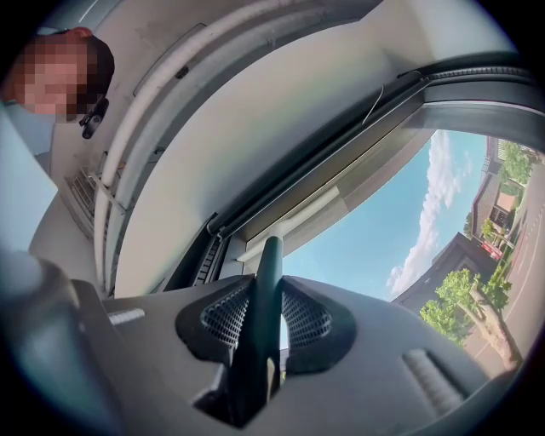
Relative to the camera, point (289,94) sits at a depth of 268 mm.
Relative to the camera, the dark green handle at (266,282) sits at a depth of 104 mm.
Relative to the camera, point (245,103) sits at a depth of 276 mm.
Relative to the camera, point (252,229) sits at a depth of 337 mm.
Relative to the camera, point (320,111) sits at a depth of 289 mm.
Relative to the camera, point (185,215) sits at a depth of 415 mm.
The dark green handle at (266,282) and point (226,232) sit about 223 mm from each other.
